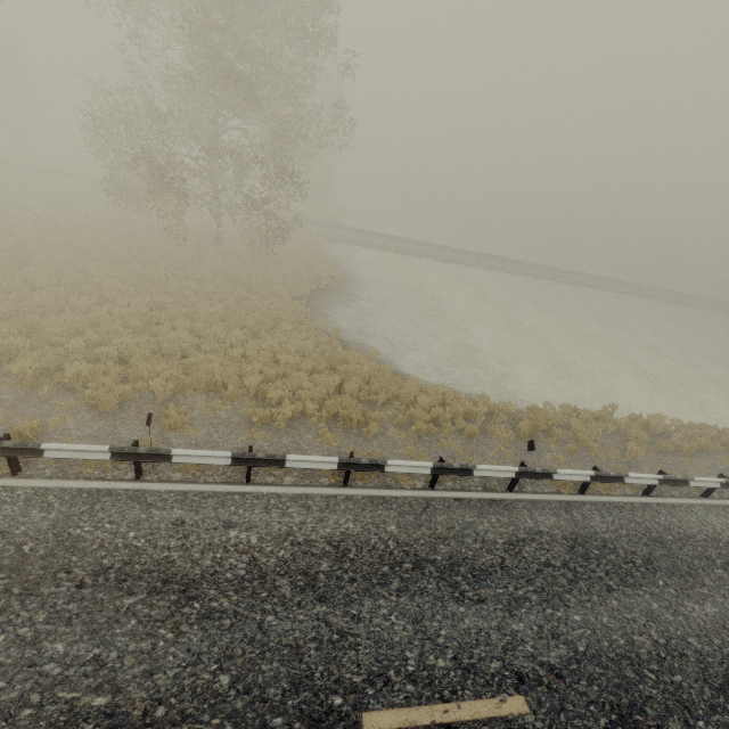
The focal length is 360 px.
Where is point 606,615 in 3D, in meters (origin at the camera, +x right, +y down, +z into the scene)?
(4.10, 4.25, 6.17)

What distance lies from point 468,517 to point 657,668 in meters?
3.39

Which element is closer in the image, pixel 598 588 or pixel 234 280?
pixel 598 588

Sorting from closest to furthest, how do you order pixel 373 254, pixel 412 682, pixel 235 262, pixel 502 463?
pixel 412 682 → pixel 502 463 → pixel 235 262 → pixel 373 254

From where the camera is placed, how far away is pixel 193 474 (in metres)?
7.35

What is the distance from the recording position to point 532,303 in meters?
30.2

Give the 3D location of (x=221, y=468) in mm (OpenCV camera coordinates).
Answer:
(-3001, 2188, 7652)

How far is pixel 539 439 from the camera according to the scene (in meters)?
11.1

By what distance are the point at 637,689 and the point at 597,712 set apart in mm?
866

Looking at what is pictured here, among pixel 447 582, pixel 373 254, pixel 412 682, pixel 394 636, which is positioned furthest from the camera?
pixel 373 254

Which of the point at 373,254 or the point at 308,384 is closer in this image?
the point at 308,384

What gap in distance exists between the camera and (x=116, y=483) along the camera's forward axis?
263 inches

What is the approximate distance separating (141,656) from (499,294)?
3117 centimetres

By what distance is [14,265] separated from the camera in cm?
1422

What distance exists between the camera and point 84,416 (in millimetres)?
8180

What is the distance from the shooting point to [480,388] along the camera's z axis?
1398 centimetres

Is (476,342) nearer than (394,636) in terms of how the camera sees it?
No

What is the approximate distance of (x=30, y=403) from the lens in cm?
819

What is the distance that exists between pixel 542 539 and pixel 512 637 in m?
2.38

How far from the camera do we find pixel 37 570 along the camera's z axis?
5109mm

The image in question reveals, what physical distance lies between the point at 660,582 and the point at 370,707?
242 inches

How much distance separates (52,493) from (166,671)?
377 centimetres
